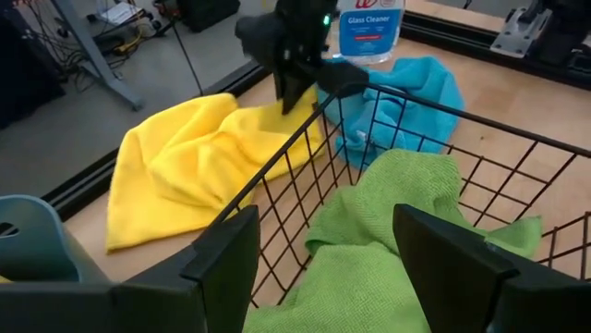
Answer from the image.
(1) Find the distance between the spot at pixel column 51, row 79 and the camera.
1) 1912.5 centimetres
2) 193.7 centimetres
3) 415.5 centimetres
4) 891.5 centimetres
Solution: 2
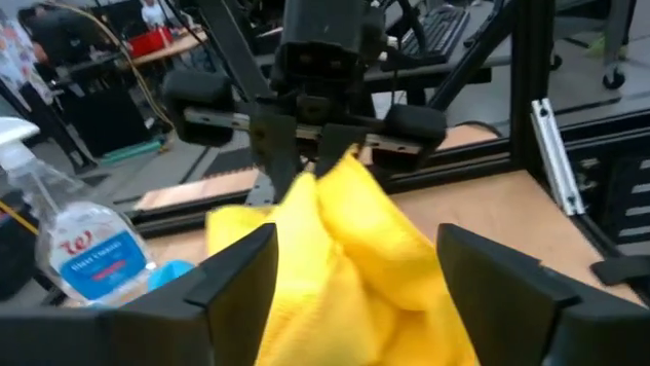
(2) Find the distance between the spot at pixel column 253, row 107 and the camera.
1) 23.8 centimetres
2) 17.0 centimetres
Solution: 1
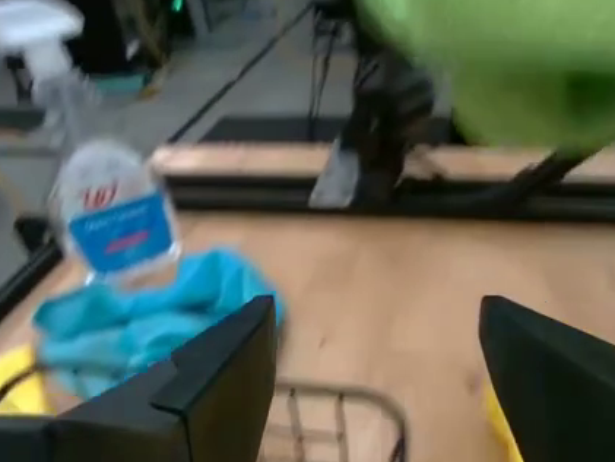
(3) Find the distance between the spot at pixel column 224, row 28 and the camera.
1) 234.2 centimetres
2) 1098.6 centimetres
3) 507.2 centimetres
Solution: 3
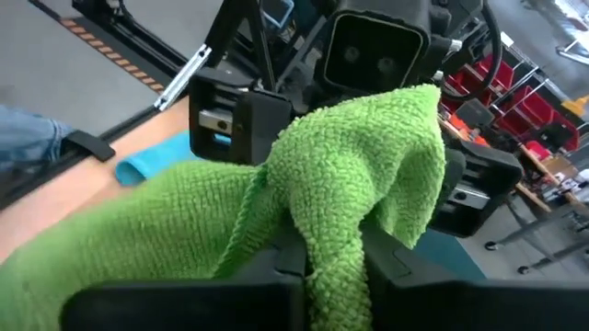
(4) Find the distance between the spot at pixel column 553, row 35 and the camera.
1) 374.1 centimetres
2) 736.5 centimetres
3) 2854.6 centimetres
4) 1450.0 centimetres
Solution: 1
